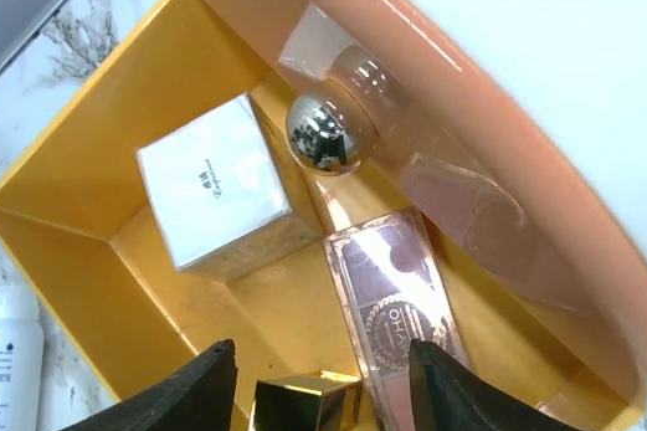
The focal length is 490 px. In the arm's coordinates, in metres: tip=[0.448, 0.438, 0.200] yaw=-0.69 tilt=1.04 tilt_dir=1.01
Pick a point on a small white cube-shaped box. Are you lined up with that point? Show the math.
Small white cube-shaped box: at (231, 204)
Spot straight below the gripper: (364, 356)
Error right in the image ≈ -0.045 m
Error up in the image ≈ 0.060 m
Image right, in the arm's axes = (cos(yaw), sin(yaw)) = (cos(-0.69), sin(-0.69)) = (0.771, -0.637)
Image up, in the arm's axes = (-sin(yaw), cos(yaw)) = (0.637, 0.771)
Move = error right * image right + error up * image up = -0.045 * (0.771, -0.637) + 0.060 * (0.637, 0.771) = (0.004, 0.075) m
New position = tip + move = (0.448, 0.438) + (0.004, 0.075) = (0.452, 0.513) m
Length of the move = sqrt(0.004^2 + 0.075^2) = 0.075 m
Lined up (within 0.02 m)? 0.075 >= 0.02, so no
